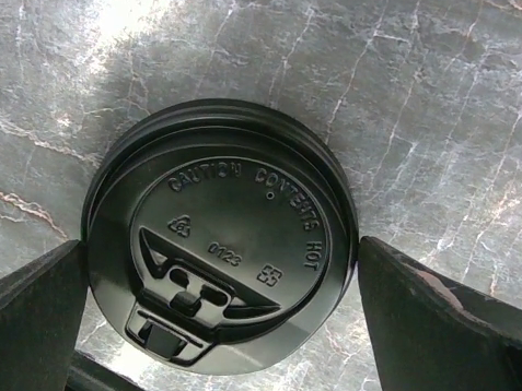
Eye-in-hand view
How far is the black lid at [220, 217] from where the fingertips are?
2.1 centimetres
